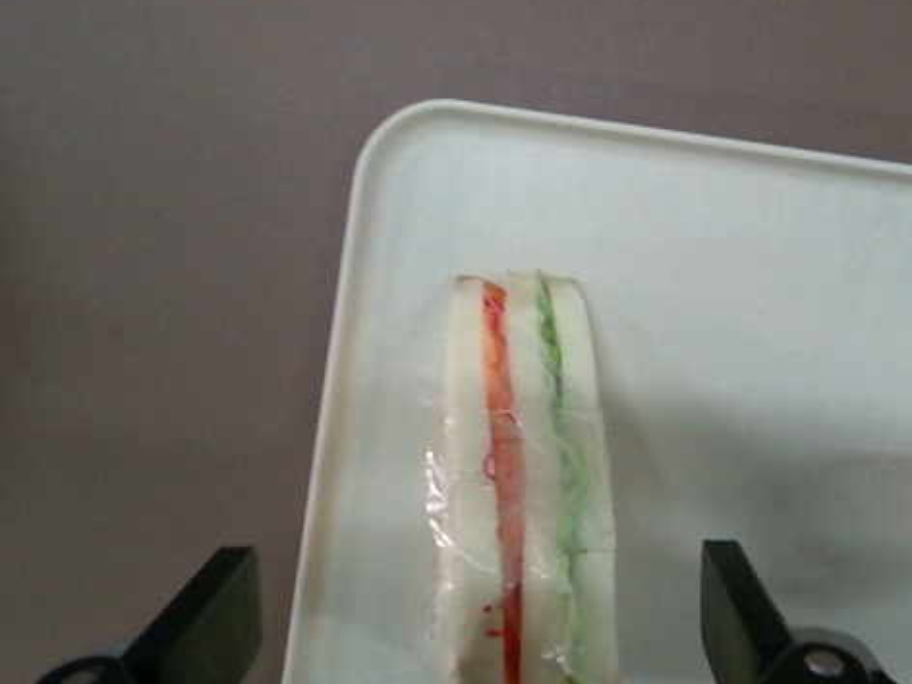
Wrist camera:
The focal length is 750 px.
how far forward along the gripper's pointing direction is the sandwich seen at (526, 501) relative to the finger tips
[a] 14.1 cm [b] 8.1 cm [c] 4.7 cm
c
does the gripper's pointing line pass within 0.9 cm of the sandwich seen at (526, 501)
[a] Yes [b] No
b
